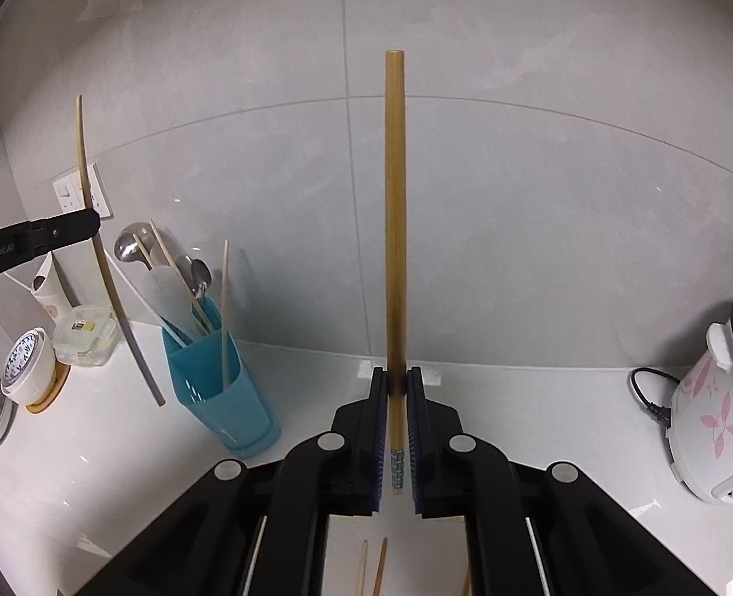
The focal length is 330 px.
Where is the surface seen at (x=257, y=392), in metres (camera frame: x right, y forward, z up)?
(-0.127, 0.354, -0.108)

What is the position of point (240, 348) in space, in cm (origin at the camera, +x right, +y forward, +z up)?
(-20.5, 50.3, -8.1)

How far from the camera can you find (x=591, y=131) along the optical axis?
0.690ft

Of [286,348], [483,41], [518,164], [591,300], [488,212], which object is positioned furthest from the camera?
[286,348]

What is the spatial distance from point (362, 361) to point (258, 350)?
167mm

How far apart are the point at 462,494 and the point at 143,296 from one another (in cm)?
41.3

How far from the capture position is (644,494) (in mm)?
247

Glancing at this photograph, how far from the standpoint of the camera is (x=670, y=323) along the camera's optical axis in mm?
317

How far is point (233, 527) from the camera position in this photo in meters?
0.055

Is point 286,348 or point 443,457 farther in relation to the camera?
point 286,348

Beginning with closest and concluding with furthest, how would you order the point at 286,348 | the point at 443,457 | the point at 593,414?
the point at 443,457
the point at 593,414
the point at 286,348

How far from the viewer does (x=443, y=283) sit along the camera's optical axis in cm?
35.8

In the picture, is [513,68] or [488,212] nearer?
[513,68]

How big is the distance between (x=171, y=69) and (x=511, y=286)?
0.444 meters

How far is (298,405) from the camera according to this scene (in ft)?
1.379

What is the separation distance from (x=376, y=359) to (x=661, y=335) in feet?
1.421

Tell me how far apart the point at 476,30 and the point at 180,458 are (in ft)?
1.869

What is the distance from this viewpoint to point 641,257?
27.2cm

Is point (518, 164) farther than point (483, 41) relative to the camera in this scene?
Yes

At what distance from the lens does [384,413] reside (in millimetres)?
100

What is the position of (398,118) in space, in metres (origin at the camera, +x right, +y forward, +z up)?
(0.009, 0.087, 0.053)

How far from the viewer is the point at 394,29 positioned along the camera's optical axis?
0.197m

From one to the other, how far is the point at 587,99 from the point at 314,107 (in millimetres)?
238
